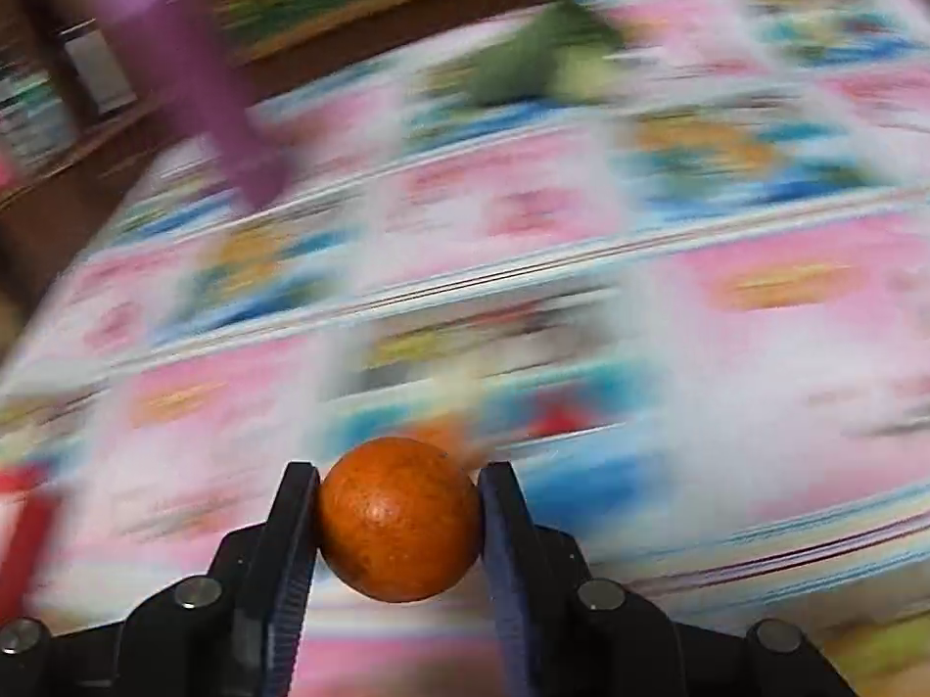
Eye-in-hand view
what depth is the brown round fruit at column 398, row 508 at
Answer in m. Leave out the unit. 0.104
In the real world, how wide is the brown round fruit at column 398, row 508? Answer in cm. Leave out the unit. 3.0
